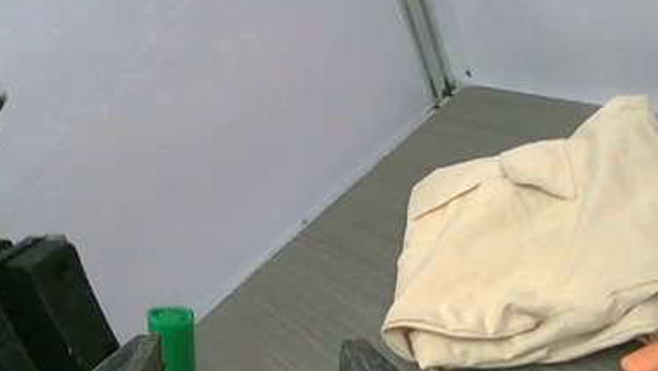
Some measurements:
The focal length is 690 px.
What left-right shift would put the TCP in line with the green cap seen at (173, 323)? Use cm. 2.0 centimetres left
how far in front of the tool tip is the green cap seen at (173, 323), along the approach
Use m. 0.020 metres
